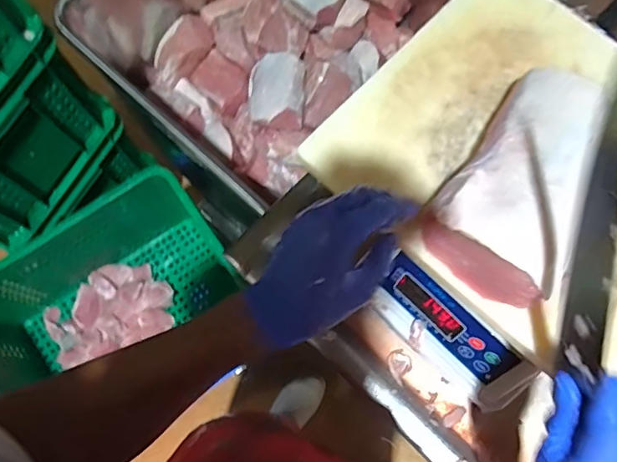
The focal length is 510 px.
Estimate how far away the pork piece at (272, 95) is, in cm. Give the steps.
Edge pixels: (287, 52), (287, 128)
Actual span: about 15.2 cm
Span in pixels = 128 - 52 = 76 px
Depth = focal length * actual span / span in pixels = 510 * 15.2 / 76 = 102.0 cm
